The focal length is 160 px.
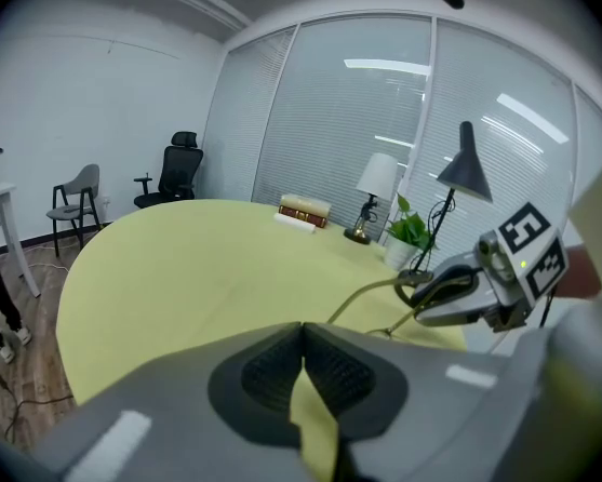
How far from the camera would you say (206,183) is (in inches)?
67.97

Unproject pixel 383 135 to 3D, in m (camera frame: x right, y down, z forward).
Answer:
(0.471, -0.601, 0.780)

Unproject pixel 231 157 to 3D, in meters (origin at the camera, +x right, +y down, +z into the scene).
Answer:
(-0.676, -0.827, 1.420)

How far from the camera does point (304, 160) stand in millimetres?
1056

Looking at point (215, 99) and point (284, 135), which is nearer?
point (284, 135)

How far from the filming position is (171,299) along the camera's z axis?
18.0cm

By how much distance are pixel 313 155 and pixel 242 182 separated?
72.8 centimetres

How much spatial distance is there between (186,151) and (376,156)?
1.98 metres

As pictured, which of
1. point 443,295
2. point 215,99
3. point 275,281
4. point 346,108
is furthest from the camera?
point 215,99

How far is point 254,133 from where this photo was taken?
4.019ft

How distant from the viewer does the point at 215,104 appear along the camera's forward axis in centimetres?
145.5

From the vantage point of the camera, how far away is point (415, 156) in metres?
0.70

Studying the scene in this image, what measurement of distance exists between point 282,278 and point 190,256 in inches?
7.29

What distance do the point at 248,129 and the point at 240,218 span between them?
3.908 ft

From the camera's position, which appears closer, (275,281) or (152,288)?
(152,288)

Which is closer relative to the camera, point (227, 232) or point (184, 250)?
point (184, 250)

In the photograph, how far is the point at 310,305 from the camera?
0.829 feet

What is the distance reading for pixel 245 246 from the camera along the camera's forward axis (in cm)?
37.5

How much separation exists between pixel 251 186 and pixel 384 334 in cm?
140.4

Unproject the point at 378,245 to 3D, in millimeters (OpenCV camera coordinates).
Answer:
(368, 23, 730)

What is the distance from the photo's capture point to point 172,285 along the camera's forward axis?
0.20 meters

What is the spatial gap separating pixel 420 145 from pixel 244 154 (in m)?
1.35

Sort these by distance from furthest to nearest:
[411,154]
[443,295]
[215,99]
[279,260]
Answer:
[215,99] → [411,154] → [279,260] → [443,295]
